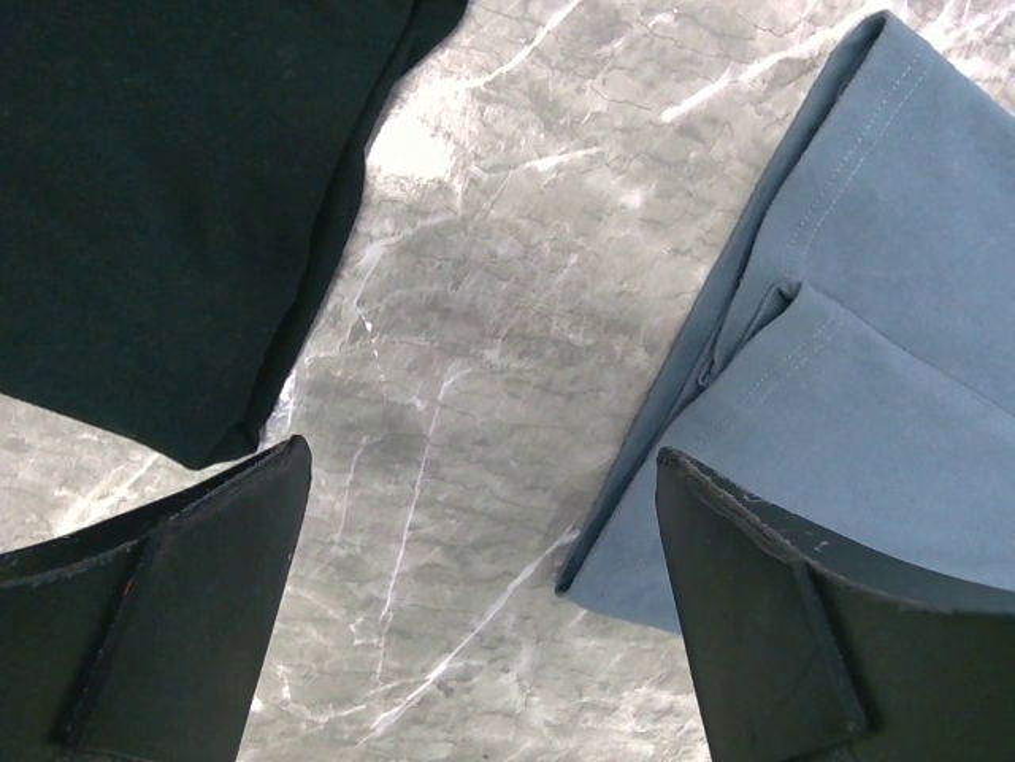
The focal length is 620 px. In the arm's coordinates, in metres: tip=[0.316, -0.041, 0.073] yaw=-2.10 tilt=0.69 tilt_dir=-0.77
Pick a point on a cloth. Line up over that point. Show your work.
Cloth: pixel (836, 373)
Where the gripper would land: (453, 397)
Error right in the picture ≈ 0.134 m
Error up in the picture ≈ 0.007 m
Picture right, in the arm's axes = (cos(yaw), sin(yaw)) = (cos(-2.10), sin(-2.10)) = (-0.505, -0.863)
Picture up, in the arm's axes = (-sin(yaw), cos(yaw)) = (0.863, -0.505)
Move = error right * picture right + error up * picture up = 0.134 * (-0.505, -0.863) + 0.007 * (0.863, -0.505) = (-0.062, -0.119) m
Goal = tip + move = (0.316, -0.041) + (-0.062, -0.119) = (0.254, -0.160) m
Distance to move = sqrt((-0.062)^2 + (-0.119)^2) = 0.134 m
Lined up to begin with (within 0.02 m)? 0.134 >= 0.02, so no
